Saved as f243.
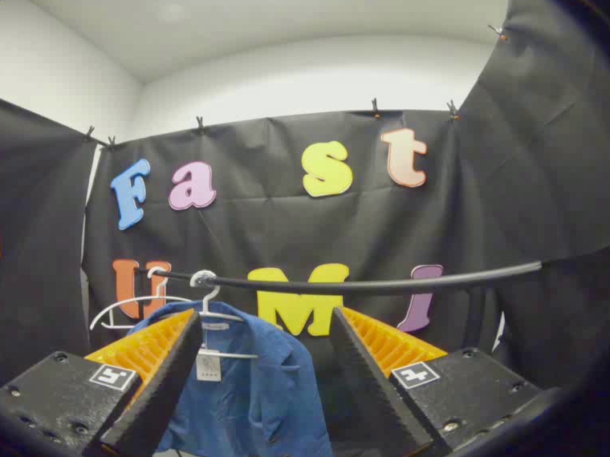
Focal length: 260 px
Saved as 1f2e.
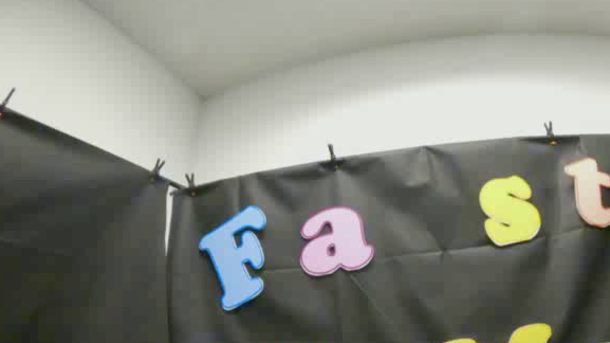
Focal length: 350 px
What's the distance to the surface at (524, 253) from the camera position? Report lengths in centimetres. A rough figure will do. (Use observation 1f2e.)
Looks like 76 centimeters.

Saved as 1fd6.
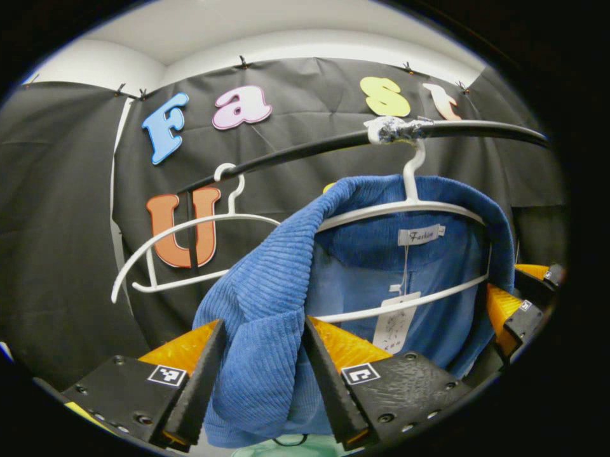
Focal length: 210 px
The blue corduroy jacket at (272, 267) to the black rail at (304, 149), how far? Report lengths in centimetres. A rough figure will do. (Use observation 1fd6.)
15 centimeters or so.

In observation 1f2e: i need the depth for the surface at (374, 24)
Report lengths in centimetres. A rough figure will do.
Close to 222 centimeters.

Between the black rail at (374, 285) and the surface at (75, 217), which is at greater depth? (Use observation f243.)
It's the surface at (75, 217).

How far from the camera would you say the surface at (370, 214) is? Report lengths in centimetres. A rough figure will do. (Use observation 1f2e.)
It's roughly 97 centimeters from the lens.

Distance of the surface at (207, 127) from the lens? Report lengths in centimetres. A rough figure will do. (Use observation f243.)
Its depth is about 104 centimeters.

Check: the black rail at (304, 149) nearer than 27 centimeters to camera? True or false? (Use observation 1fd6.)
True

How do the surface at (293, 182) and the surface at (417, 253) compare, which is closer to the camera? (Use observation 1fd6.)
The surface at (417, 253), by the look of it.

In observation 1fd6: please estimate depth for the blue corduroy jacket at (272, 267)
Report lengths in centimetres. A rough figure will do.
It's about 11 centimeters away.

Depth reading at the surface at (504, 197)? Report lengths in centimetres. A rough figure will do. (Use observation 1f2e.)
It's roughly 87 centimeters from the lens.

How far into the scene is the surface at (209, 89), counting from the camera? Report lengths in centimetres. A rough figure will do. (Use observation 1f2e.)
Maybe 273 centimeters.

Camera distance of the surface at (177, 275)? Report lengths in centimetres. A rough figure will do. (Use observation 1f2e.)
Depth: 101 centimeters.

